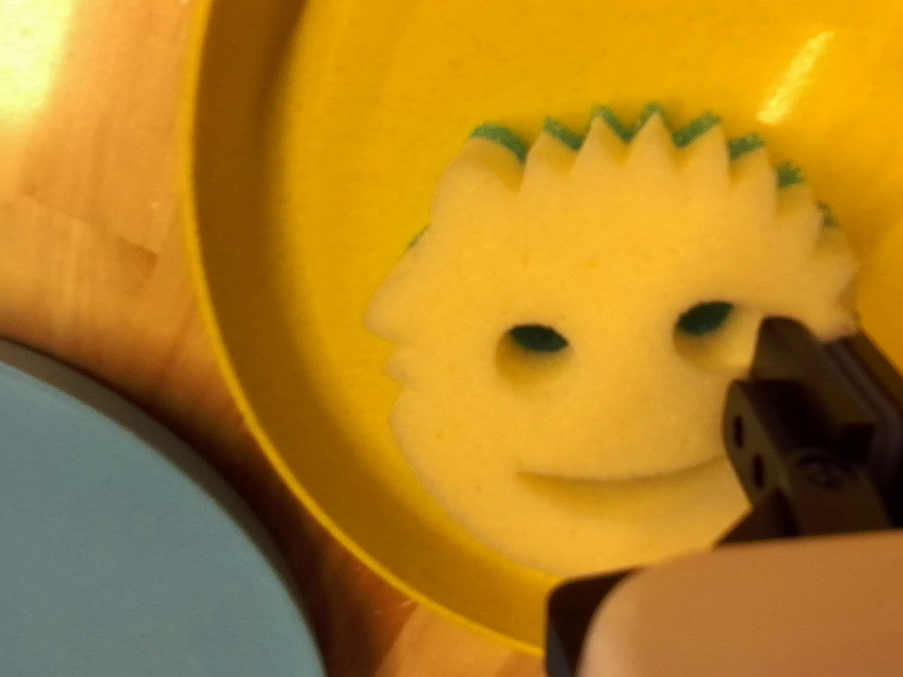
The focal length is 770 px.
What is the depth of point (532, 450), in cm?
16.7
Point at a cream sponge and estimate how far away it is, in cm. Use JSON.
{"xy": [619, 240], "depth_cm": 14.5}
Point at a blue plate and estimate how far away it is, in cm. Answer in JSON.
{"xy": [57, 638], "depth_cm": 24.7}
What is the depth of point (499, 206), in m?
0.146
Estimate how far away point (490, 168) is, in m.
0.143
